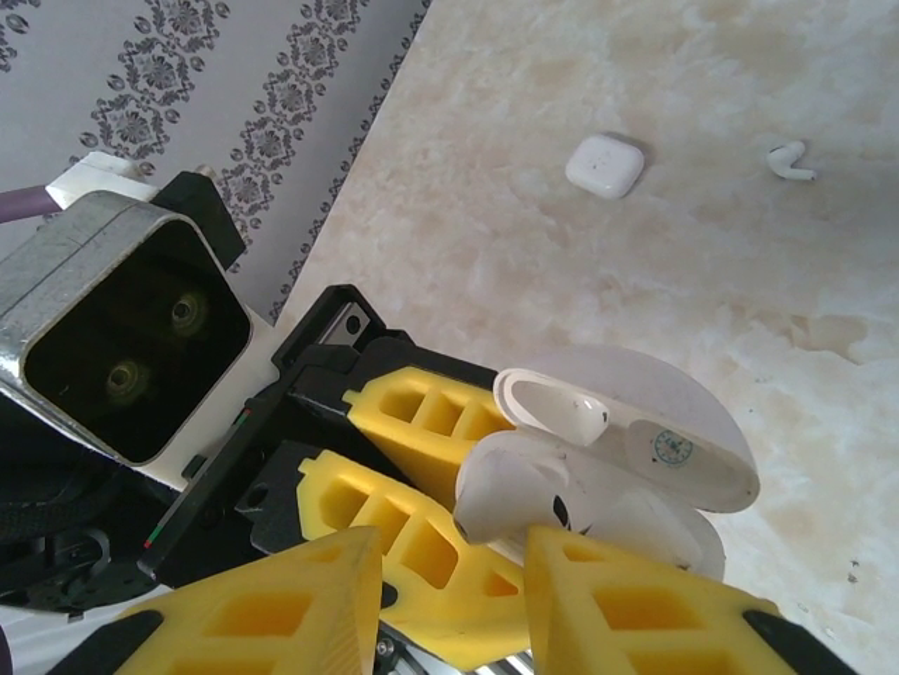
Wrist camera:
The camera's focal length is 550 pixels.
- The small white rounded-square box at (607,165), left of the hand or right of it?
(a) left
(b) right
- b
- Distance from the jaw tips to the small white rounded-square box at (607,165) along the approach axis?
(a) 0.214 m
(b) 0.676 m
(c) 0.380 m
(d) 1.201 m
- c
